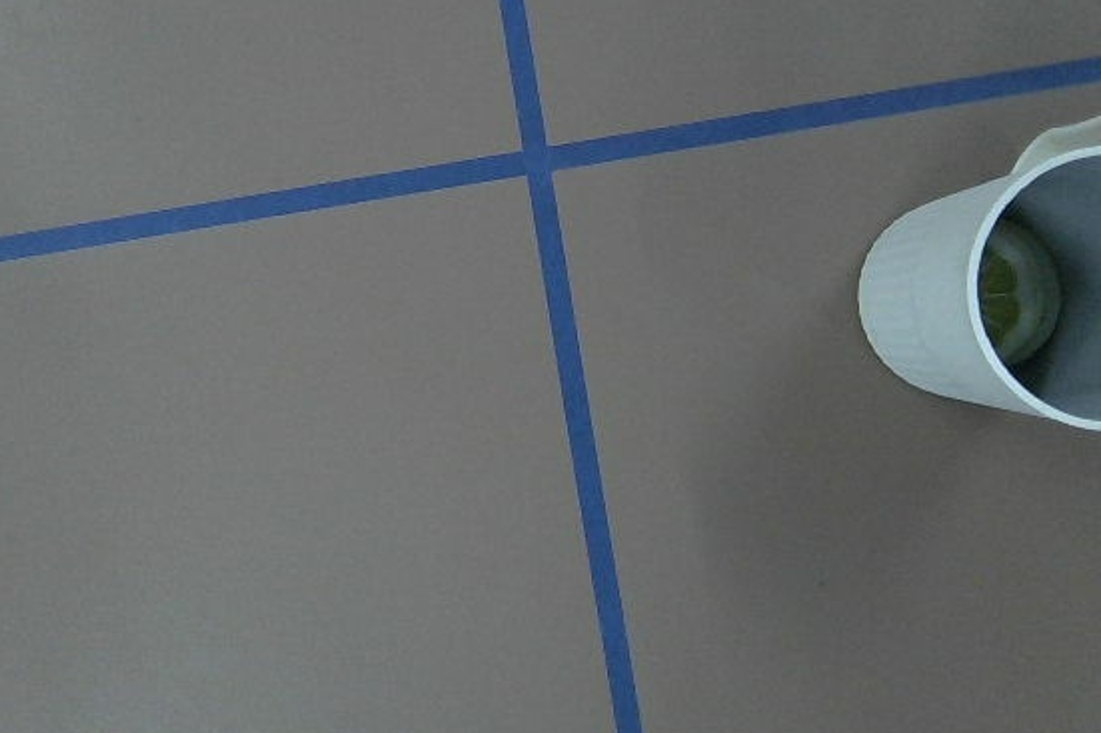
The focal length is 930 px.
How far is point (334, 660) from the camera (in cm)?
37.0
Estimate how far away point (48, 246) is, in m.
0.38
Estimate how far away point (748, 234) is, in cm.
36.9
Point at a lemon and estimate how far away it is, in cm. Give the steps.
Position in the image: (1008, 292)
Endpoints: (1020, 224), (1020, 364)
Apparent size = 364 - 224 = 140 px
True size ≈ 5.3 cm
Depth = focal length * true size / apparent size = 930 * 5.3 / 140 = 35.2 cm
